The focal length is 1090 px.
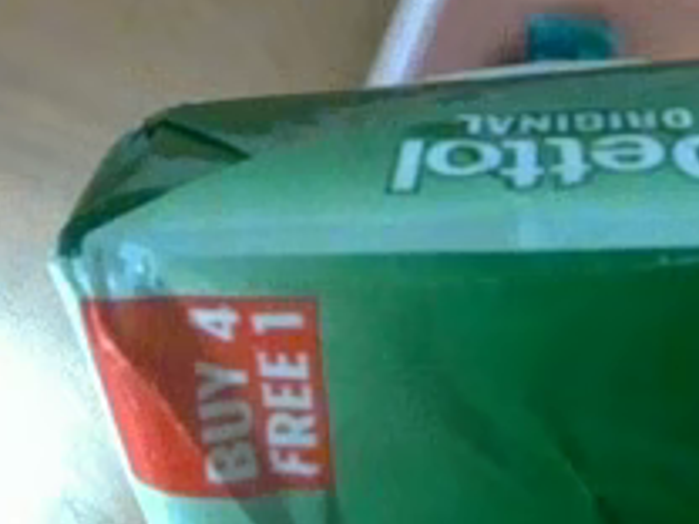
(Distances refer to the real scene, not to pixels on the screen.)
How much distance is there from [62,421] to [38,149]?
0.11m

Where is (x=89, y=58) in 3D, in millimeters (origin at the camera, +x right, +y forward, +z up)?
(-100, 445, 81)

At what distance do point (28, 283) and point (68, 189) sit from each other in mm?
41

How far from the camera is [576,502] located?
0.193ft

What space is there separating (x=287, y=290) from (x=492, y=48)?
0.32 metres

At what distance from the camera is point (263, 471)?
0.201ft

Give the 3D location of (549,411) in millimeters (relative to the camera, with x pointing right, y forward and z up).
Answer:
(11, 57, -8)

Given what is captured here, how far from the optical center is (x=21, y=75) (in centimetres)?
45.8

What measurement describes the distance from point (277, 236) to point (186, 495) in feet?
0.05

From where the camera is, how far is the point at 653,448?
57 millimetres

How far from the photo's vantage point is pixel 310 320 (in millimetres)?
57

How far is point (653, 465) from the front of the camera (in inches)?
2.26

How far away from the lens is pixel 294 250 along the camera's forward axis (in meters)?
0.06

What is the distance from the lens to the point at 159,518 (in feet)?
0.21

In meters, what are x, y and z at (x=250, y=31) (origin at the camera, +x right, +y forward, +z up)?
(-0.036, 0.415, 0.087)

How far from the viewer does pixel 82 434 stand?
0.45 m

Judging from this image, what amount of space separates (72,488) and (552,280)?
42.5 centimetres
